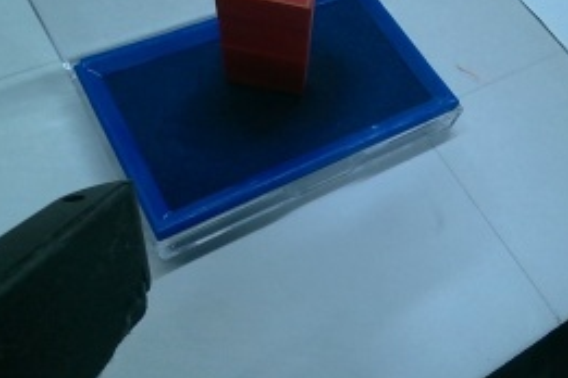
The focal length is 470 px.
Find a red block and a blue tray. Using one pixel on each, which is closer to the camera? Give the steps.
Red block: pixel (264, 7), depth: about 15.3 cm
Blue tray: pixel (216, 140), depth: about 17.9 cm
Comparison: 15.3 < 17.9
Closer to the camera: red block
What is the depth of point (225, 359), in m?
0.162
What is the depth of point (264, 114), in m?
0.186
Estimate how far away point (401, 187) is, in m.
0.198
